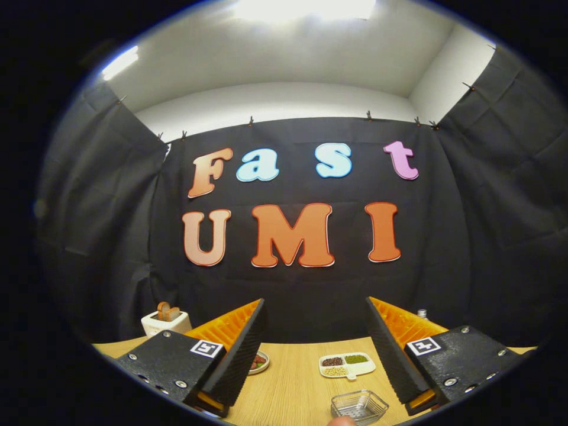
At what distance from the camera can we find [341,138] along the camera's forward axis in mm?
906

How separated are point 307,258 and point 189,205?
70.7cm

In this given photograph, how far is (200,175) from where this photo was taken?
3.298ft

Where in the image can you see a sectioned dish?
[348,365]

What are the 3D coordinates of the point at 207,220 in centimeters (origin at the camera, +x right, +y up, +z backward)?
(-38.8, -4.2, -92.6)

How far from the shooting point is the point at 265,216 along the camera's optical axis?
0.851 meters

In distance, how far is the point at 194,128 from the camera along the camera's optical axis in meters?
1.620

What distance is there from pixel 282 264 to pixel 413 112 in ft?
7.454

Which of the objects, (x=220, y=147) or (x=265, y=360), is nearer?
(x=265, y=360)

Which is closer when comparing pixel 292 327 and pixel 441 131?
pixel 292 327

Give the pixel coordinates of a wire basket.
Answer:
[359, 406]

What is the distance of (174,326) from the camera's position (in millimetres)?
419

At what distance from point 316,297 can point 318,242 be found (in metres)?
0.271

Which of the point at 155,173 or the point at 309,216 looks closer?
the point at 309,216

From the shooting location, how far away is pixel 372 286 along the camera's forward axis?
2.339 feet

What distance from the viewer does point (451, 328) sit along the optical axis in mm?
546

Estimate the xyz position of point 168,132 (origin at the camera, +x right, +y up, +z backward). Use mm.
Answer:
(-1289, 979, -1642)

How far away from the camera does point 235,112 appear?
1635 mm

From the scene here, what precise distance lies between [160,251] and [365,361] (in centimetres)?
115.4
